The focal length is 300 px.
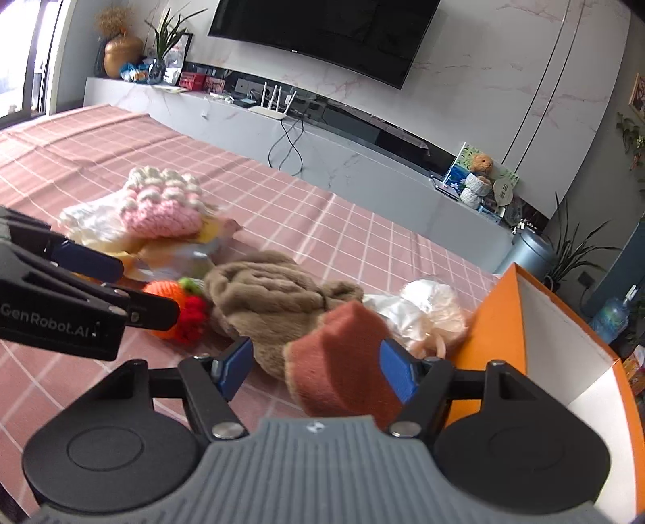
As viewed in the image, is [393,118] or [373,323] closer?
[373,323]

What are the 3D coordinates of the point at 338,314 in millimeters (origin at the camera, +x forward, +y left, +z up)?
(186, -13, -26)

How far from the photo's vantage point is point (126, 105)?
152.8 centimetres

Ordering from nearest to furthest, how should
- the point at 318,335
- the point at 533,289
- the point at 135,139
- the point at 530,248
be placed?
the point at 318,335, the point at 533,289, the point at 135,139, the point at 530,248

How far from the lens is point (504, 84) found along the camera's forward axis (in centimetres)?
117.5

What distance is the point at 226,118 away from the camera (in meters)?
1.451

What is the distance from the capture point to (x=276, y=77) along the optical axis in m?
1.514

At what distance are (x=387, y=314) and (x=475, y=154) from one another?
1.571 m

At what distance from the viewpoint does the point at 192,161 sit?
462 millimetres

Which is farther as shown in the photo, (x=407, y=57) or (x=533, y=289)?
(x=407, y=57)

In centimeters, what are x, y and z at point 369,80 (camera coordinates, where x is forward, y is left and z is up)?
(139.7, -28.3, 104.9)

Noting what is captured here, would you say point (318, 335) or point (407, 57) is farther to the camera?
point (407, 57)

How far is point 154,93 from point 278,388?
2001mm

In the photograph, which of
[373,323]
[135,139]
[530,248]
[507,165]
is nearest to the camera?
[373,323]

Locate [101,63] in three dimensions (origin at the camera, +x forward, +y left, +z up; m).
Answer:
(1.447, 1.681, 1.622)

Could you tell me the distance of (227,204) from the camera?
38.7 centimetres

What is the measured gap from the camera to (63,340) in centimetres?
7.0

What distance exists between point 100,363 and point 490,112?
1.830 metres

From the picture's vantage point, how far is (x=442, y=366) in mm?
86

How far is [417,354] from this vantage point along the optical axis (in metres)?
0.227

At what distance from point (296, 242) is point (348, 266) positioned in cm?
7.1

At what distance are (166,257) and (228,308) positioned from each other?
0.086 meters

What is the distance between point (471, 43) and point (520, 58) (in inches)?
11.89
